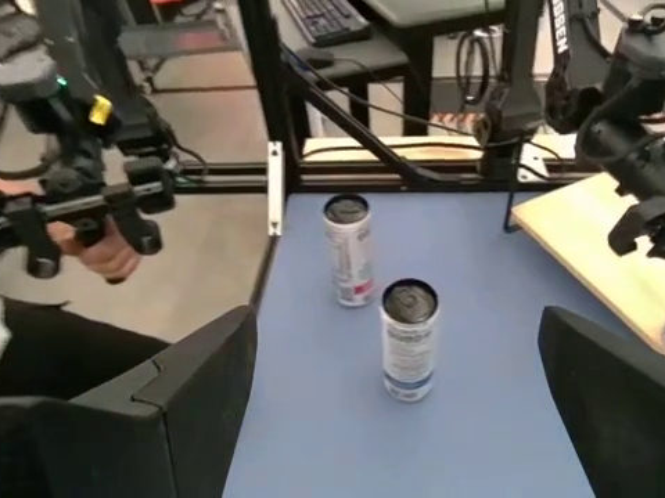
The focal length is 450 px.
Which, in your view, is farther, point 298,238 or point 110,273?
point 298,238

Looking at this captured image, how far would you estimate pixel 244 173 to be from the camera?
846 mm

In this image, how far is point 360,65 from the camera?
39.59 inches

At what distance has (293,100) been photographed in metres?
0.706

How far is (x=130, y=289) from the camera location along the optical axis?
185.8 centimetres

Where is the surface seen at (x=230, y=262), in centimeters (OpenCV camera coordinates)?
(-42.1, 5.5, 190.7)

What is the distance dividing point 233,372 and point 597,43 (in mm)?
542

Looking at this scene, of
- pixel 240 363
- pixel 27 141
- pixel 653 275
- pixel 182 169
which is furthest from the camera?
pixel 27 141

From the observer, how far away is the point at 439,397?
506 mm

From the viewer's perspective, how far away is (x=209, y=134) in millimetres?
2666

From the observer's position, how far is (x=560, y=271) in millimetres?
613

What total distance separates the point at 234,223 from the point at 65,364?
1384 mm

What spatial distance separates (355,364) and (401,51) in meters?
0.796

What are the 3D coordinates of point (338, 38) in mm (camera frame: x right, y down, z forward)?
(16, -513, 1090)

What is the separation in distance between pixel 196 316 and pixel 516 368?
141.6cm

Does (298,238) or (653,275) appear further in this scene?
(298,238)

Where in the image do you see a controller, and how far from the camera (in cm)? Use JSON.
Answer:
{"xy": [65, 208], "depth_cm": 45.8}

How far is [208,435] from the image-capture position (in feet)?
0.261
